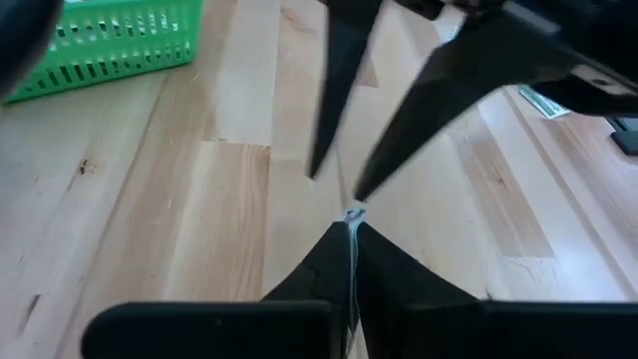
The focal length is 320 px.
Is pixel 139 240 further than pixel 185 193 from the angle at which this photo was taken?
No

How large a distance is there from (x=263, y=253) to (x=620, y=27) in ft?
0.52

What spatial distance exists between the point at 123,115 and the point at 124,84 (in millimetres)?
33

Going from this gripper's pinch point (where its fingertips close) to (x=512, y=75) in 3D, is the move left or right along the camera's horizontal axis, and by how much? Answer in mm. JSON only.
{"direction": "right", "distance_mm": 50}

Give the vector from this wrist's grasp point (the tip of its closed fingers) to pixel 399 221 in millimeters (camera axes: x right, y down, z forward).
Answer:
(37, 5, 85)

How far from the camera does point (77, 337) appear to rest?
0.428 ft

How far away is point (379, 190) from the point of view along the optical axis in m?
0.21

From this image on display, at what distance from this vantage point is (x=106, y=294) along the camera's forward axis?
14.2 cm

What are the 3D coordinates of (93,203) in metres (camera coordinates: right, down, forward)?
(-0.119, 0.011, 0.168)

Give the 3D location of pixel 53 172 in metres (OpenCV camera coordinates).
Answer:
(-0.147, -0.006, 0.175)

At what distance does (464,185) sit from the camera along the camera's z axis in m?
0.22

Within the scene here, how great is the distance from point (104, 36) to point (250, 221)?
150 millimetres

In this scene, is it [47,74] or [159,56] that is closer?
[47,74]

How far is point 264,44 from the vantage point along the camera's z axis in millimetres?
290

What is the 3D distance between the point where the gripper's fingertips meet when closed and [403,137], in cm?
4.2

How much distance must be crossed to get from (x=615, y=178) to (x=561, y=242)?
0.351 feet

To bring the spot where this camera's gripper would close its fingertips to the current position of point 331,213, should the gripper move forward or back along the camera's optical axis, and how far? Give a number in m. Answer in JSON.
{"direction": "forward", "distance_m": 0.080}

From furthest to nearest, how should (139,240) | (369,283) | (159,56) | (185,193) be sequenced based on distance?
(159,56) > (185,193) > (139,240) > (369,283)

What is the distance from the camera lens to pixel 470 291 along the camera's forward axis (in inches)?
6.84

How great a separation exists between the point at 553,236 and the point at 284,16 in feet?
1.00

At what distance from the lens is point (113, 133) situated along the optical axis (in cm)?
19.9

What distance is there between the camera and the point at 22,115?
195 mm

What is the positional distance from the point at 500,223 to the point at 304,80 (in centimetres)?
18.1

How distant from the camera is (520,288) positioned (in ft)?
0.59

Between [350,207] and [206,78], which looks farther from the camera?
[206,78]

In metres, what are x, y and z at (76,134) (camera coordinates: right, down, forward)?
(-0.148, -0.029, 0.193)

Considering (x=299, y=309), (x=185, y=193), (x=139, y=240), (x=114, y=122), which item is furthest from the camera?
(x=114, y=122)
